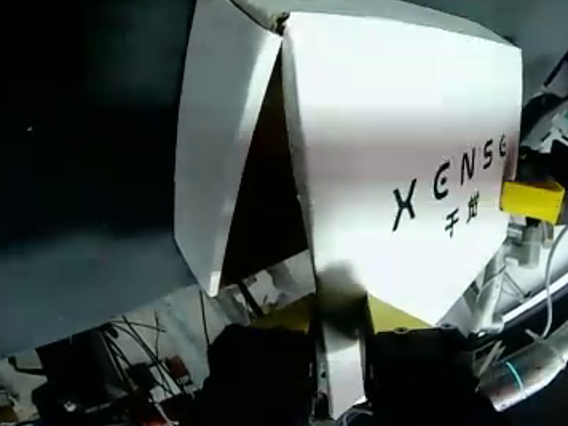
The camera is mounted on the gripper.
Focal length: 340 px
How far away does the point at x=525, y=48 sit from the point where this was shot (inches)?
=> 10.8
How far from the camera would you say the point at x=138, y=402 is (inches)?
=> 49.7
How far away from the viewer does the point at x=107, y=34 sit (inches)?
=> 3.1
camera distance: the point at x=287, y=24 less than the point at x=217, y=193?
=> Yes.
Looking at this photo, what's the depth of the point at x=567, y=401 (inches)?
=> 97.3
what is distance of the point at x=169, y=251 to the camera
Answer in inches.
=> 7.8
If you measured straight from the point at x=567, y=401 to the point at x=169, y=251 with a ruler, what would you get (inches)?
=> 182.5
